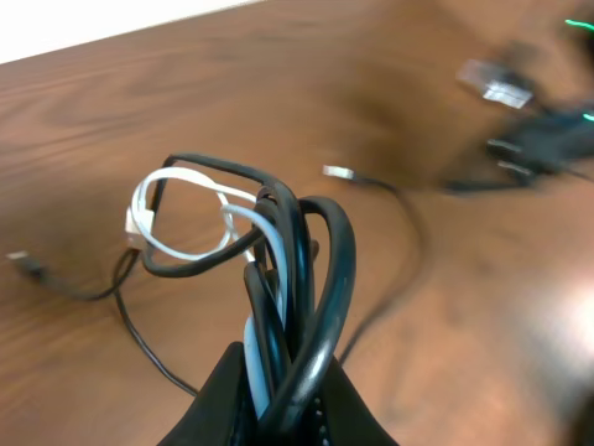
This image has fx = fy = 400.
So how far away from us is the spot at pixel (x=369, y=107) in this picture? The camera sees the spot at pixel (x=369, y=107) at a depth of 24.3 in.
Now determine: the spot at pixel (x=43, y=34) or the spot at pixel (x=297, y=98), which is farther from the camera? For the spot at pixel (x=43, y=34) versus the spot at pixel (x=297, y=98), the deeper object is the spot at pixel (x=297, y=98).
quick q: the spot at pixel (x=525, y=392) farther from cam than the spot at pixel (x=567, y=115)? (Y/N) Y
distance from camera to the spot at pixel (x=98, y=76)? The spot at pixel (x=98, y=76) appears at a camera distance of 19.3 in.
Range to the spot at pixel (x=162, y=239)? The camera sees the spot at pixel (x=162, y=239) at a depth of 16.2 in.
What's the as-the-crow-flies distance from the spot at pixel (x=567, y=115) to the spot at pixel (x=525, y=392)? The distance from the spot at pixel (x=567, y=115) to the spot at pixel (x=525, y=392) is 11.7 in.
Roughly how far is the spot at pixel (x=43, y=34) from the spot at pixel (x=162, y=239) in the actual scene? As the crow flies, the spot at pixel (x=43, y=34) to the spot at pixel (x=162, y=239) is 11.8 in.
